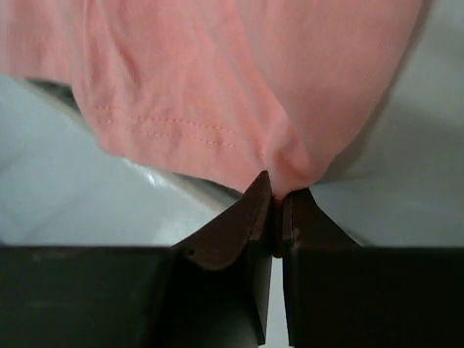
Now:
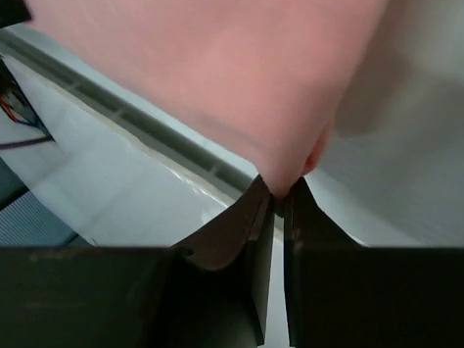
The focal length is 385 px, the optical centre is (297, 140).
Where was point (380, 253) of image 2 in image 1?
on the gripper
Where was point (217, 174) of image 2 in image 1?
hidden
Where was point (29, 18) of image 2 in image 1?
out of view
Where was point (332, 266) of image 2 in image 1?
on the gripper
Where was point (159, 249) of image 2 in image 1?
on the gripper
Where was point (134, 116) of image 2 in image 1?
hidden
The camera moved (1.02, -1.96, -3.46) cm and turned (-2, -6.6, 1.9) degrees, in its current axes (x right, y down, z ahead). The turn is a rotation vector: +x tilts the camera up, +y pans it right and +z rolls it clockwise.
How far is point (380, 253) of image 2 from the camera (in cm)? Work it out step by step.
Same point in image 1: it moves with the camera, so can't triangulate
Depth by eye ≈ 3.4 cm
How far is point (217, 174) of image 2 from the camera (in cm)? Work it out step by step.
Same point in image 1: hidden, so can't triangulate
Depth by eye ≈ 24.3 cm
